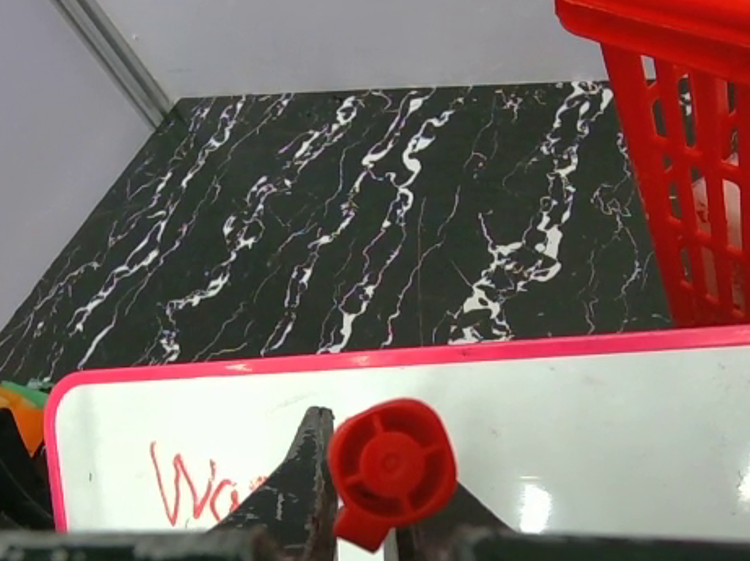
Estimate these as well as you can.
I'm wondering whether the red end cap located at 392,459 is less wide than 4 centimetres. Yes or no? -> Yes
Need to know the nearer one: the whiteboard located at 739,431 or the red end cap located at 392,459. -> red end cap
